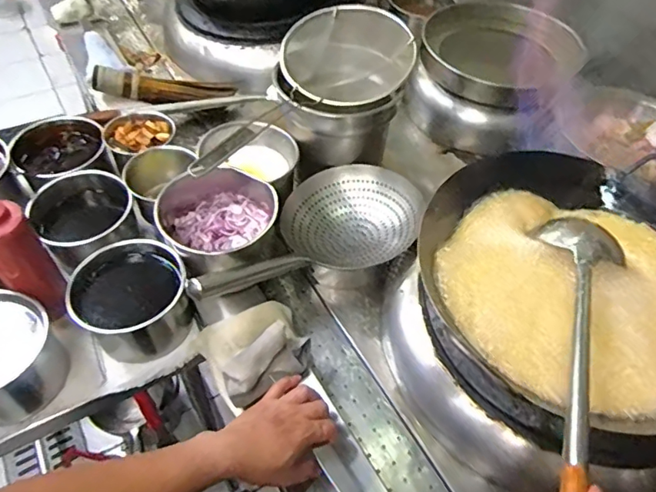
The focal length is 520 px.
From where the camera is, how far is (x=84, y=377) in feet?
2.441

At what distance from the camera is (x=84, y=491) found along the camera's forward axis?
0.445m

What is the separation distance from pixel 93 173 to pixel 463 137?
0.733m

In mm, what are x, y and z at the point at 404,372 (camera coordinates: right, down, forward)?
(117, 193, 789)

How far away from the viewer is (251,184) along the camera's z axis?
0.877m

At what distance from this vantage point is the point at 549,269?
0.704 meters

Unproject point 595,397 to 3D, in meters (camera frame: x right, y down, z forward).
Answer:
(0.317, 0.179, 0.603)

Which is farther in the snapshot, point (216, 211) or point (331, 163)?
point (331, 163)

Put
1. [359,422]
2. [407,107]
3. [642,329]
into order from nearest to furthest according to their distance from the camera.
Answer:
[642,329], [359,422], [407,107]

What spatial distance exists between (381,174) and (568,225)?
332 millimetres

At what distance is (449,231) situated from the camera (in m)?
0.744

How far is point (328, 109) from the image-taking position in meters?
0.880

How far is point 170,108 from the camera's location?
1074 millimetres

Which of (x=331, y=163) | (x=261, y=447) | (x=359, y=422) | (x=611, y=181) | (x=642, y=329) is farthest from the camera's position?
(x=331, y=163)

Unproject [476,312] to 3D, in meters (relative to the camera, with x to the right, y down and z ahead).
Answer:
(0.191, 0.085, 0.659)

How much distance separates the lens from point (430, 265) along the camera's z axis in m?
0.708

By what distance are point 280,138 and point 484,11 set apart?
0.568 metres

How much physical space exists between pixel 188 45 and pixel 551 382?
1068mm

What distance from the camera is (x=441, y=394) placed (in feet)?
2.498

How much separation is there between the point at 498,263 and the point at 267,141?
1.615 feet

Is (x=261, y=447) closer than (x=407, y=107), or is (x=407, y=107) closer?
(x=261, y=447)

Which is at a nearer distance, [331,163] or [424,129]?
[331,163]

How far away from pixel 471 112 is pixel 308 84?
1.258 feet
